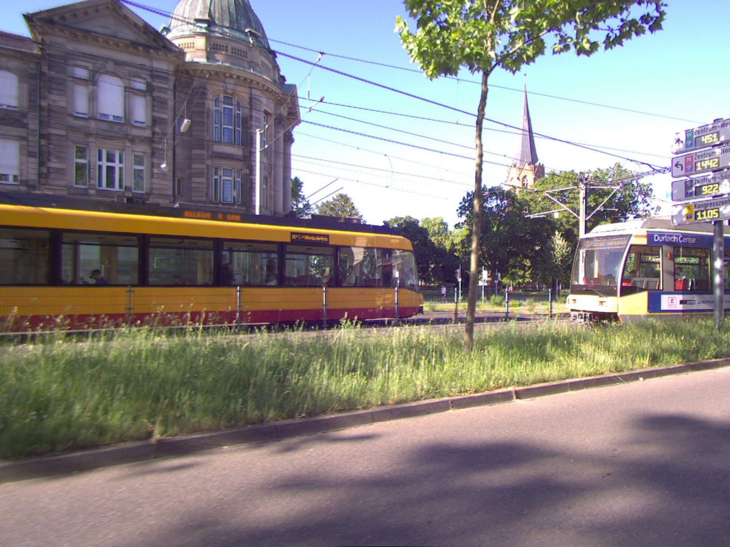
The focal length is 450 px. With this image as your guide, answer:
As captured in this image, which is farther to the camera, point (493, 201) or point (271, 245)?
point (493, 201)

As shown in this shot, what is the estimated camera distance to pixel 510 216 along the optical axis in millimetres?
50634

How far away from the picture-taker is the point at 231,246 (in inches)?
494

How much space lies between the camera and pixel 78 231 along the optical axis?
1095 centimetres

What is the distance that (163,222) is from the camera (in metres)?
11.9

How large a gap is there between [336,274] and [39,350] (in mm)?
11245

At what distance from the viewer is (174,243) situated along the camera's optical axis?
1207 centimetres

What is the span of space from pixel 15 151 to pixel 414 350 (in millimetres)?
33560

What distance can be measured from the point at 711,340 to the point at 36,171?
35624 mm

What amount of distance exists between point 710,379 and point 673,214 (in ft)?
20.2

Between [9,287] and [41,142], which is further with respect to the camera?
[41,142]

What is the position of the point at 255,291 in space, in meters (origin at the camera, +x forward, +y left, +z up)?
(12.96, 3.11, -0.51)

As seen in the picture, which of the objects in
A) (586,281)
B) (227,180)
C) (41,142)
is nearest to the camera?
(586,281)

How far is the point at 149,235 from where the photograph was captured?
1381 cm

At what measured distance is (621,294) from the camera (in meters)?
12.3

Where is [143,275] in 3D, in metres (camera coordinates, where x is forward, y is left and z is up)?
(11.60, 5.53, -0.04)

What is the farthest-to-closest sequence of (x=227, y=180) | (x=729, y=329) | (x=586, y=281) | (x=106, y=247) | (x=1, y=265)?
(x=227, y=180)
(x=586, y=281)
(x=106, y=247)
(x=1, y=265)
(x=729, y=329)

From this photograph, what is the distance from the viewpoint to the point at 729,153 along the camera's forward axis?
9488 millimetres

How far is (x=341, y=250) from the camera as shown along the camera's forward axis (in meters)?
14.4

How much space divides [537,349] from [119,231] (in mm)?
10146

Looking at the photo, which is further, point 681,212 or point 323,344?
point 681,212

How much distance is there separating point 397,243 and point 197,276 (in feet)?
21.4

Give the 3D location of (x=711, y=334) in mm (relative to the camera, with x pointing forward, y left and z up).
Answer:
(9137, -7343, -1241)
